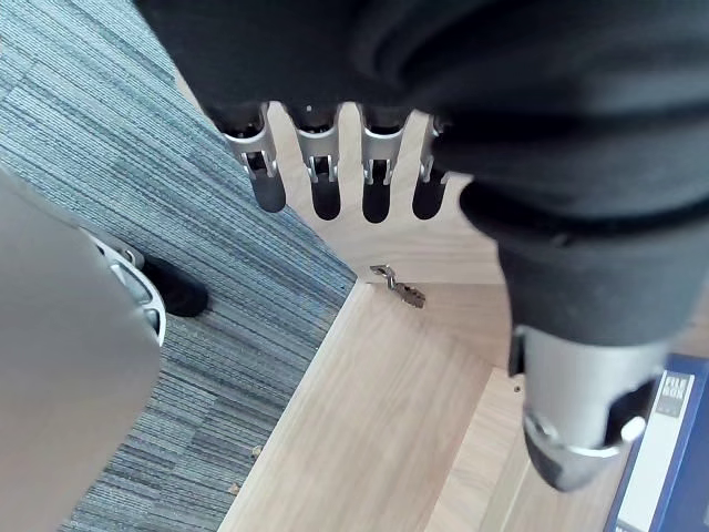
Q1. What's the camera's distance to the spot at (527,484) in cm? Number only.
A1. 23.8

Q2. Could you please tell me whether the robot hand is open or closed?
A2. The hand is open, with its fingers extended.

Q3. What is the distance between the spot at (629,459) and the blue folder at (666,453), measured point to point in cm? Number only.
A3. 2.6

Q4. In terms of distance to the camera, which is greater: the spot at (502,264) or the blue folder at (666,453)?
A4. blue folder at (666,453)

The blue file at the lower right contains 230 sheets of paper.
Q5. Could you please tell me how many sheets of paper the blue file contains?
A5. The blue file contains 230 sheets of paper.

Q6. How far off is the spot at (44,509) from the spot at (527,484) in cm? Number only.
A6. 27.3

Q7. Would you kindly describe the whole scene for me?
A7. A black and silver robot hand reaches over a piece of light wooden furniture with a metal hinge at its corner. Below is a carpet with blue-grey streaks, and a blue item with a white label is at the lower right. A smooth pale grey shape fills part of the left side.

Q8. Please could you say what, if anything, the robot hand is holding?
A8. The robot hand isn't holding anything.

